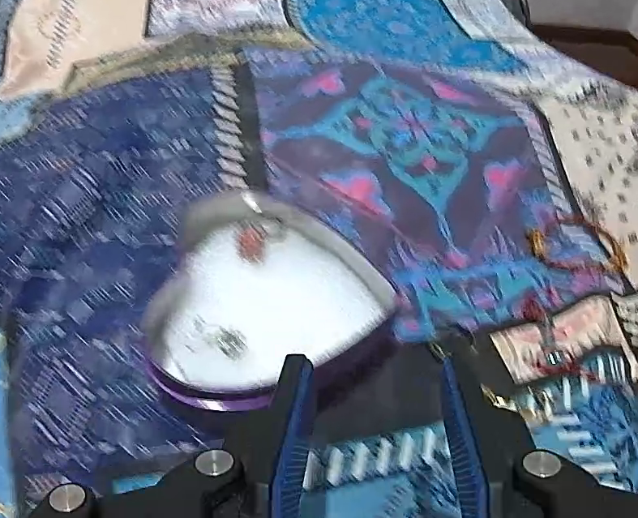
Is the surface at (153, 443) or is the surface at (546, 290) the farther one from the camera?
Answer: surface at (546, 290)
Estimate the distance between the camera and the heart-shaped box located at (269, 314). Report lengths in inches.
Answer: 7.7
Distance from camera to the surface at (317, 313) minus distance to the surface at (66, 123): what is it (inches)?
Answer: -2.9
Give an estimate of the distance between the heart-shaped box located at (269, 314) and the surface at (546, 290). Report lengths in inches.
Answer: 5.9
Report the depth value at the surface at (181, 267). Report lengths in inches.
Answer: 8.0
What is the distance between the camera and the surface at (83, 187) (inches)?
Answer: 9.4
